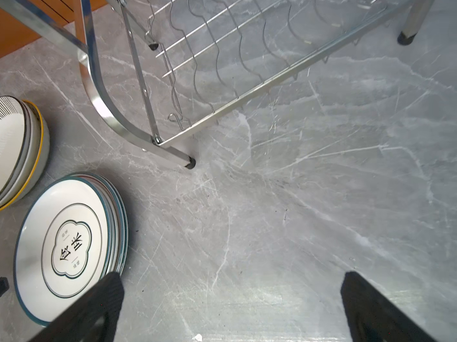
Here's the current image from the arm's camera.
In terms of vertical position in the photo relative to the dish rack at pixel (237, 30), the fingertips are further down.
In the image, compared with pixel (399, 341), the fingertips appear higher.
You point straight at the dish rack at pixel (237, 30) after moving 0.001 metres to the left and 0.107 metres up.
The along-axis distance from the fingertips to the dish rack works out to 0.337 metres.
